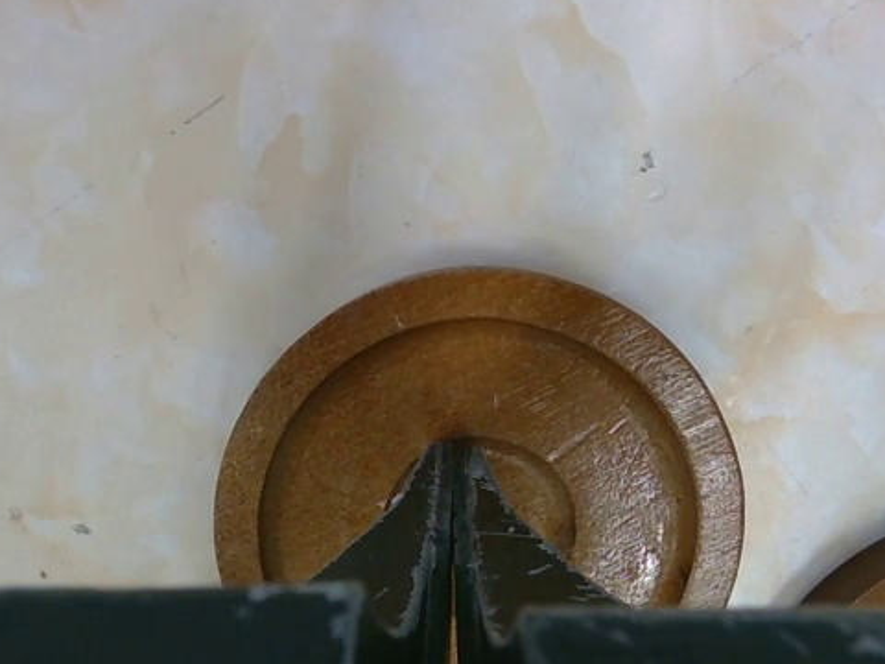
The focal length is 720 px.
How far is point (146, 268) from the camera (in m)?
0.147
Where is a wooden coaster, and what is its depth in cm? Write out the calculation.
Pixel: (596, 423)
Endpoints: (238, 420), (731, 445)
Size in pixels = √((731 − 238)² + (445 − 420)²) = 494 px
Physical size ≈ 9.9 cm
Distance = focal length × physical size / size in pixels = 720 × 9.9 / 494 = 14.4 cm
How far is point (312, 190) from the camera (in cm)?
14.6
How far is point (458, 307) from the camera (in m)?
0.139
